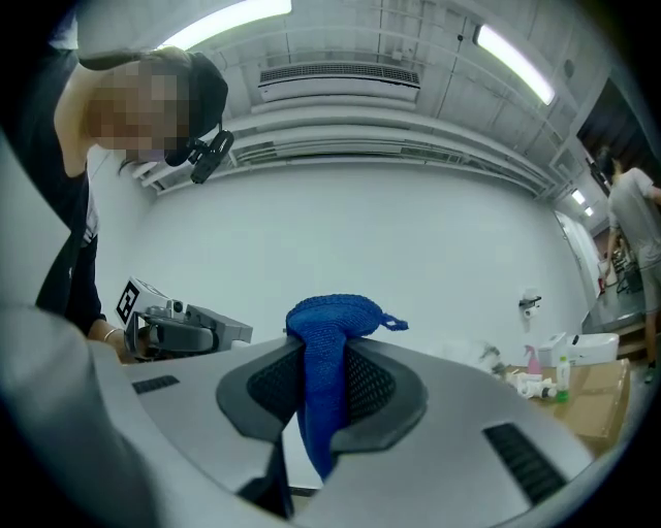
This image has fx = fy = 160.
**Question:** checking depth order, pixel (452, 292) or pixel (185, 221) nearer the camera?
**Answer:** pixel (452, 292)

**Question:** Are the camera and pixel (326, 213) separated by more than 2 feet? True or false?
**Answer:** True

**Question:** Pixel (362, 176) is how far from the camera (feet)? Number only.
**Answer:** 4.3

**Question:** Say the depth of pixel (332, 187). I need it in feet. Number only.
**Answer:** 4.1

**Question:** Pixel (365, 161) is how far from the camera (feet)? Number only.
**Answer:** 4.2

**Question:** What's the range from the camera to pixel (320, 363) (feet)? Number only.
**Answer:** 0.3

